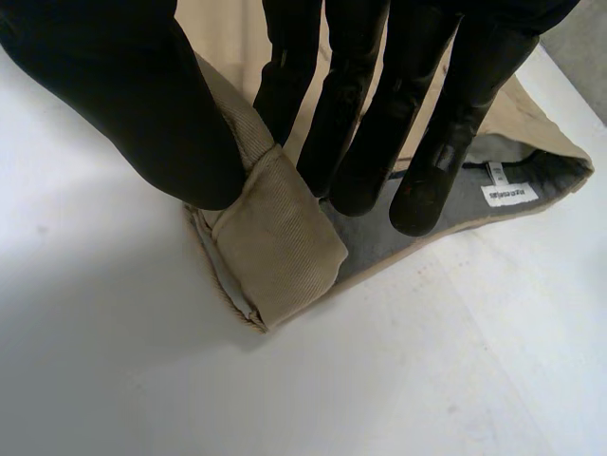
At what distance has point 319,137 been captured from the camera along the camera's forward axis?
13.7 centimetres

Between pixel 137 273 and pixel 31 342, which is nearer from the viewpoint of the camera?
pixel 31 342

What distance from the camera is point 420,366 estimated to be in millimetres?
175

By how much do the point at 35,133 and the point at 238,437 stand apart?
0.432 feet

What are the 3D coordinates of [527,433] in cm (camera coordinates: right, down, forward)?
(11.6, 10.6, 18.8)

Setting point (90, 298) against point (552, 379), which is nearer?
point (90, 298)

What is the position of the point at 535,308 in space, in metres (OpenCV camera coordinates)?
(0.154, 0.054, 0.242)

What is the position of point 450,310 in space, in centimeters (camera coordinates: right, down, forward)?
(8.2, 4.6, 20.3)

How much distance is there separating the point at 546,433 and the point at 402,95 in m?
0.195

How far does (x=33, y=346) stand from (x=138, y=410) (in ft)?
0.119

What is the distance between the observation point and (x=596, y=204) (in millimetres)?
379

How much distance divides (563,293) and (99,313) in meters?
0.296

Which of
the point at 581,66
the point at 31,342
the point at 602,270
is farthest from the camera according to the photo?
the point at 581,66

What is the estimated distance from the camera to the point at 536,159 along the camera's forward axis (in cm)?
30.7

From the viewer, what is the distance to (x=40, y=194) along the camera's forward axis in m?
0.129

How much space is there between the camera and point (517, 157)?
0.297 m

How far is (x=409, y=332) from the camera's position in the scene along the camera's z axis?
0.596 feet

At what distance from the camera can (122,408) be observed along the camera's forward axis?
4.43 inches

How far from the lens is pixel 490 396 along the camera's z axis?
0.188 m

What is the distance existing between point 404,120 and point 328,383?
0.103 metres

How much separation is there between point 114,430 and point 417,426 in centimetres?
12.0

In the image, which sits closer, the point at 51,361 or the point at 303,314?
the point at 51,361

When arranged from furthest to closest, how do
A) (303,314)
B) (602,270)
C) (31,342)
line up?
(602,270) → (303,314) → (31,342)
